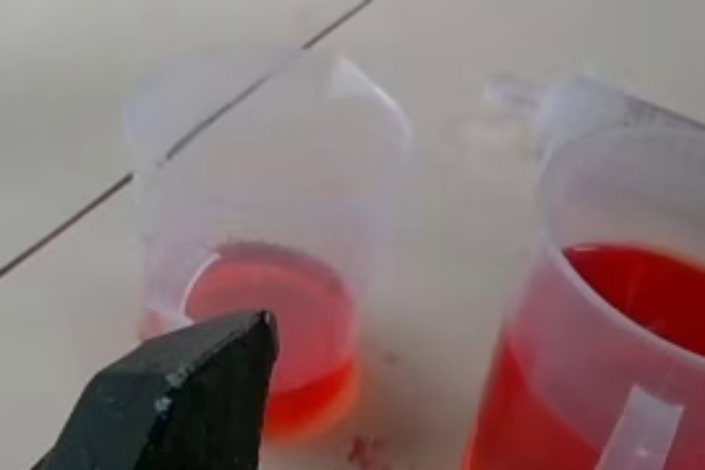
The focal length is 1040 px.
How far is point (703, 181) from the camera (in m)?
0.282
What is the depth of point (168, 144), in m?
0.274
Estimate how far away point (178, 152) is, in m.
0.267
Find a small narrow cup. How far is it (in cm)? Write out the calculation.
Position in the image: (270, 265)
Opposite edges: (139, 210), (381, 265)
Size in the image = sqrt((381 - 139)^2 + (265 - 210)^2) = 248 px
True size ≈ 6.8 cm
Distance = focal length * true size / size in the image = 1040 * 6.8 / 248 = 28.5 cm
